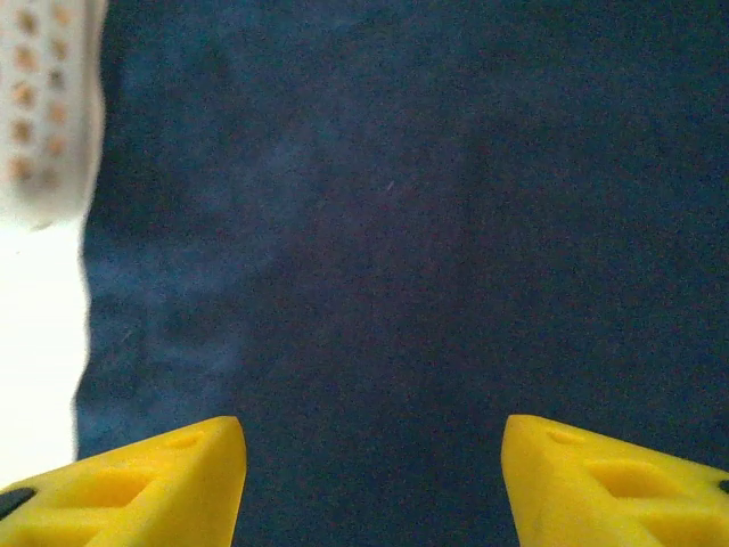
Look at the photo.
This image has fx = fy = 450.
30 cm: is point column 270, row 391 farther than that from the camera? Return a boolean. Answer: false
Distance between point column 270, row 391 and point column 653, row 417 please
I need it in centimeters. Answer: approx. 11 cm
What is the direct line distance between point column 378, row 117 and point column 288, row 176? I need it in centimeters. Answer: approx. 3 cm
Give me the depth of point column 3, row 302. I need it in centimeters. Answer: approx. 17 cm
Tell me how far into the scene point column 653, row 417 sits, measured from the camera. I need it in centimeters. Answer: approx. 12 cm
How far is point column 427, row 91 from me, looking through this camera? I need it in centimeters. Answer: approx. 13 cm
